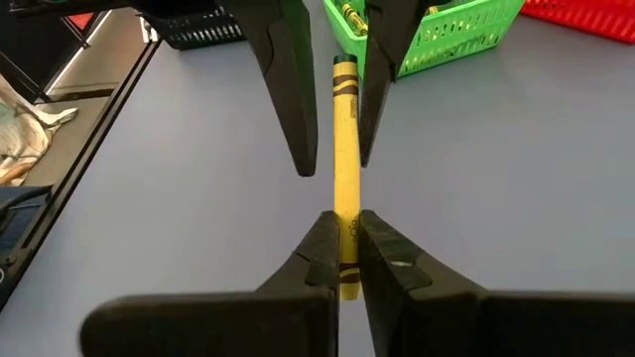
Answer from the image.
(1) If I add a logo on one half, which half keeps it off the part of the green basket at (463, 30), right or left?
Solution: left
(2) For the slowest grab of the green basket at (463, 30), should the gripper parked at the left or right edge of the picture be used?
Solution: left
